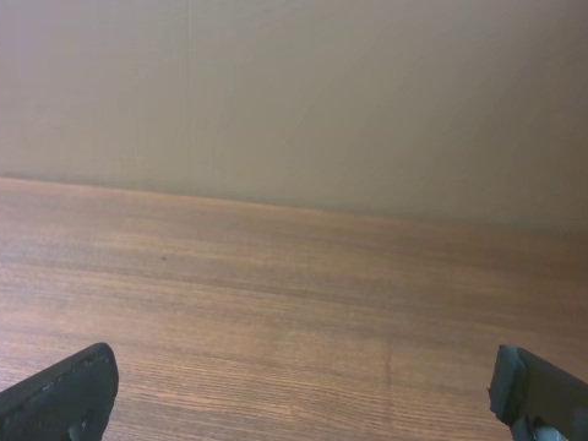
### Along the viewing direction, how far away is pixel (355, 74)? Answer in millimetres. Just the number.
553

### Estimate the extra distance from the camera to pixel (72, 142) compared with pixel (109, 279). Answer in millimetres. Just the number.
212

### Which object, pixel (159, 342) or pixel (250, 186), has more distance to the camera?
pixel (250, 186)

